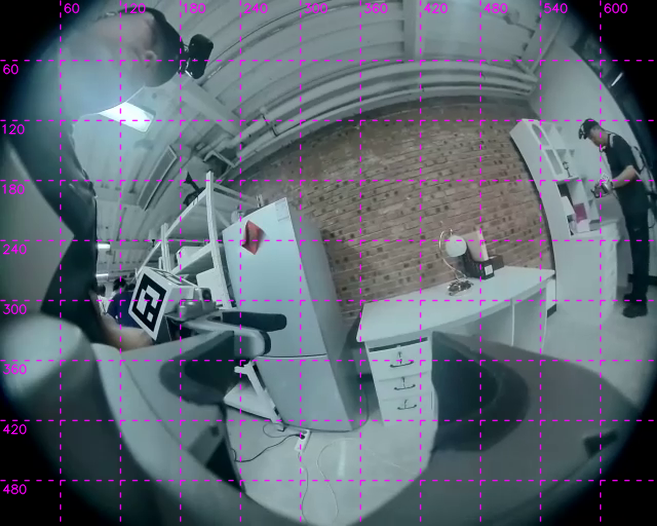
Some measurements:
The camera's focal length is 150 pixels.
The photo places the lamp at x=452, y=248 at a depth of 30.8 inches.
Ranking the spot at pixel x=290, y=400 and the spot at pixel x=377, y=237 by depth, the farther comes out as the spot at pixel x=377, y=237.
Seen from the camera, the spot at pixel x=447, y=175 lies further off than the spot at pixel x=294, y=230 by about 10.6 inches.
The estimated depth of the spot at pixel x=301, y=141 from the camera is 54.1 inches.
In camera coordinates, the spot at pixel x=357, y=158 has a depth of 48.3 inches.
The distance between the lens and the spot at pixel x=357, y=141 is 47.9 inches.
